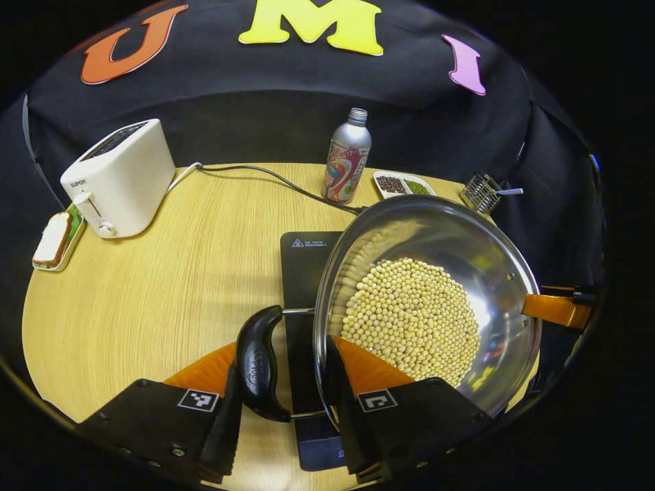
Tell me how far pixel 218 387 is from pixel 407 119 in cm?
67.0

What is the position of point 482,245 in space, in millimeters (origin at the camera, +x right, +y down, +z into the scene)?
(178, -1, 202)

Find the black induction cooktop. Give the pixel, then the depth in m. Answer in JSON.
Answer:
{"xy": [306, 263], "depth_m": 0.225}

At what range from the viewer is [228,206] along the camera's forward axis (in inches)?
12.88

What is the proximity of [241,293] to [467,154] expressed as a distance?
0.781 metres

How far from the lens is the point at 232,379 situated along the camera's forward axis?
0.258 feet

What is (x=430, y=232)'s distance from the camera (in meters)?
0.210

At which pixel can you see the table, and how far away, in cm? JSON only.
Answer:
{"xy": [147, 300], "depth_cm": 19.9}

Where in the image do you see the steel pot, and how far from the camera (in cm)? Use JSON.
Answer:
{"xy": [425, 300], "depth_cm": 20.2}

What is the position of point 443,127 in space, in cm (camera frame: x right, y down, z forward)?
(36.6, -39.6, 50.0)

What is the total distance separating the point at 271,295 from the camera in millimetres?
246

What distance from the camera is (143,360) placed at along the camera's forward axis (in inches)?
5.89

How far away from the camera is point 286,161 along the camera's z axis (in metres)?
0.517

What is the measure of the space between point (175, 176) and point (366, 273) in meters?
0.431

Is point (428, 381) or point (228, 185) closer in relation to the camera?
point (428, 381)

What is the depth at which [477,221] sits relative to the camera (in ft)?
0.631

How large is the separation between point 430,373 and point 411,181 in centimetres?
41.4

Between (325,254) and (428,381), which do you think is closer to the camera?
(428,381)

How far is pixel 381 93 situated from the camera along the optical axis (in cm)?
40.1

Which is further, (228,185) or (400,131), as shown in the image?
(400,131)
